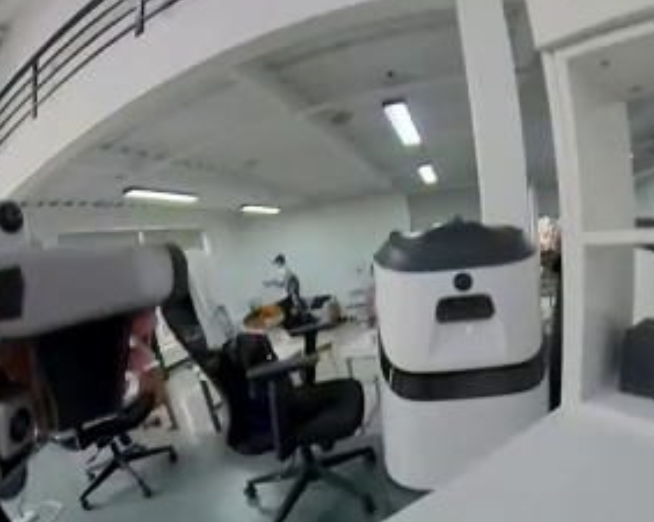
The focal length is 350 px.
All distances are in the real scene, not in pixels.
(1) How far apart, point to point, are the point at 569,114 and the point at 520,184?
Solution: about 126.2 centimetres
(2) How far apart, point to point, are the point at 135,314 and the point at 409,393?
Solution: about 94.7 centimetres
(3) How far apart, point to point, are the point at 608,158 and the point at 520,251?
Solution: about 50.8 centimetres
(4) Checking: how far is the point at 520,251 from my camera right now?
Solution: about 90.2 centimetres
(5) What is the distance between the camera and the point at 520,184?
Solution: about 150.0 centimetres
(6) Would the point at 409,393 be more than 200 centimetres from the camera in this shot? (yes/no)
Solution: no
